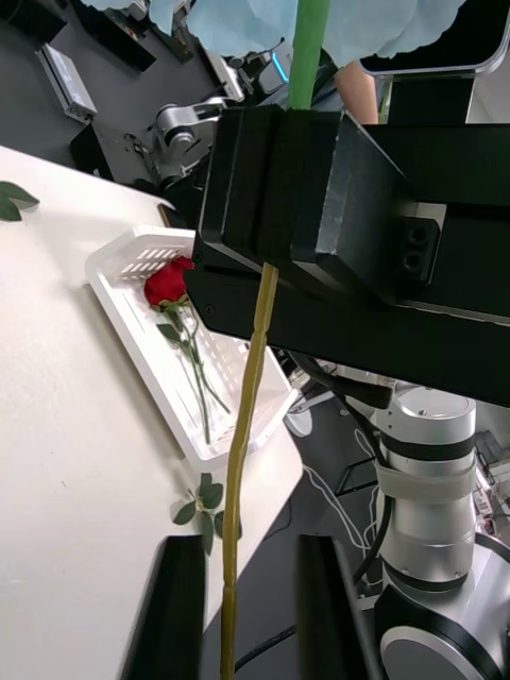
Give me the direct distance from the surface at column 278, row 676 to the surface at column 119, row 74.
3.842 m
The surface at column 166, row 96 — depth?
3.837 m
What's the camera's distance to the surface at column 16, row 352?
0.476 m
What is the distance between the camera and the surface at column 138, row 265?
0.693 m
